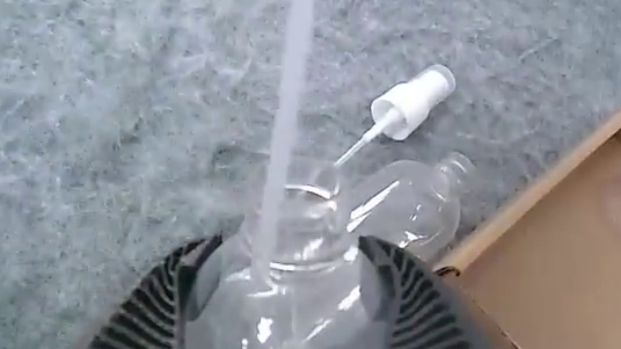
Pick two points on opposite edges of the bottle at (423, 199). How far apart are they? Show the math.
Physical span ≈ 4.4 cm
Endpoints: (367, 177), (459, 214)
Span in pixels = √((459 - 367)² + (214 - 177)²) = 99 px
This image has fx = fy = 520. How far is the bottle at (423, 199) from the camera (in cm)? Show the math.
Depth = focal length × physical span / span in pixels = 520 × 4.4 / 99 = 23.1 cm
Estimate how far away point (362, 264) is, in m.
0.13
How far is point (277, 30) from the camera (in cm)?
27.7
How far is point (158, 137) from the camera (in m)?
0.24
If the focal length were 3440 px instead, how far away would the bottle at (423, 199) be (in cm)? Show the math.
Depth = focal length × physical span / span in pixels = 3440 × 4.4 / 99 = 152.9 cm
